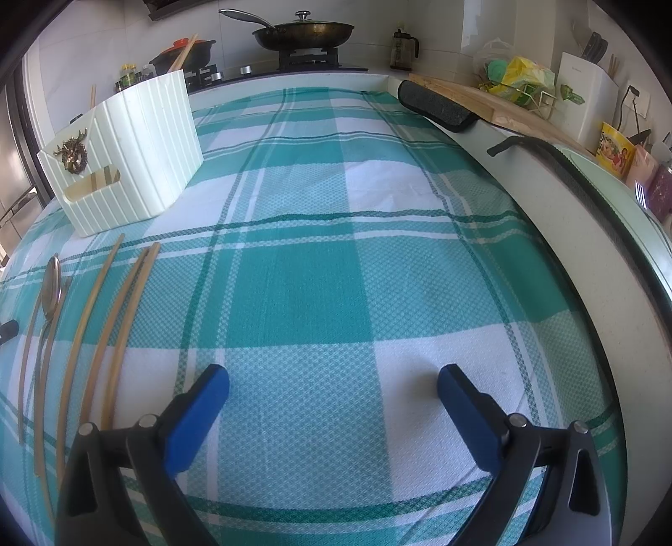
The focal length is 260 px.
Give the depth of point (441, 274) relative to the camera. 0.143 metres
Is point (405, 377) nearer to the camera than point (518, 249), or the other way round? Point (405, 377)
Of point (272, 496) and point (369, 113), which sits deeper in the scene? Point (369, 113)
Point (272, 496) from point (441, 274), distance? 0.144 metres
So how far away from us is point (273, 462) in this picture? 0.086 metres
What's the as-the-crow-flies distance from point (273, 462) to point (314, 221)? 0.146 metres
From point (518, 249), how far is point (405, 377)? 0.135 metres
